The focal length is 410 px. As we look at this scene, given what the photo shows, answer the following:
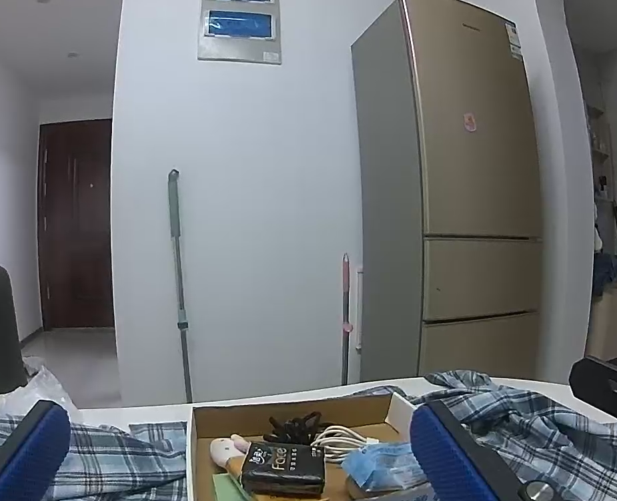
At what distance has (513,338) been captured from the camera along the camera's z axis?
1277mm

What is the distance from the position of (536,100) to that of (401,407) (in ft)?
5.422

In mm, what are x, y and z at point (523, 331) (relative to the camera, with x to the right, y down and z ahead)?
(772, 264, 1293)

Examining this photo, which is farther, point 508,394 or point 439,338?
point 439,338

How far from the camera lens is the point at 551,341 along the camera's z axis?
1.495 metres

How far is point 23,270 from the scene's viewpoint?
3.097 m

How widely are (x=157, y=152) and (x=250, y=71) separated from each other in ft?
1.581

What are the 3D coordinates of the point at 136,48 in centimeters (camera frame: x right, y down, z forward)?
(-62.8, -80.2, 134.8)

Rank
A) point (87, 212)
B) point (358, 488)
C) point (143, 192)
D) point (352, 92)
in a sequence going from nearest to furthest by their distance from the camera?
1. point (358, 488)
2. point (143, 192)
3. point (352, 92)
4. point (87, 212)

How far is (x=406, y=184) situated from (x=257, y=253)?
59.9 centimetres

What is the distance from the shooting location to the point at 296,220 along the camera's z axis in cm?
154.9

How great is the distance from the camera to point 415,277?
1.228m

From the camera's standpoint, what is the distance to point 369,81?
144.9cm

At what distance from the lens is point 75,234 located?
3593 millimetres

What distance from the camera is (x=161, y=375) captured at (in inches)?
55.19

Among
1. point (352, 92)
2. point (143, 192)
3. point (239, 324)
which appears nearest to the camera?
point (143, 192)

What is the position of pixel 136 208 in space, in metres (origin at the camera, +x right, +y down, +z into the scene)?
(-0.609, -0.160, 1.372)

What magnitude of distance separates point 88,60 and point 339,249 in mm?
2789

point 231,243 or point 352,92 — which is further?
point 352,92

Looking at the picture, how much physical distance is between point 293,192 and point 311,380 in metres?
0.738

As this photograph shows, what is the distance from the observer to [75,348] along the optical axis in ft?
10.017

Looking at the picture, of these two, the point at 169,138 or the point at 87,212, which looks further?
the point at 87,212

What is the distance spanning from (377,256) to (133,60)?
3.885 ft
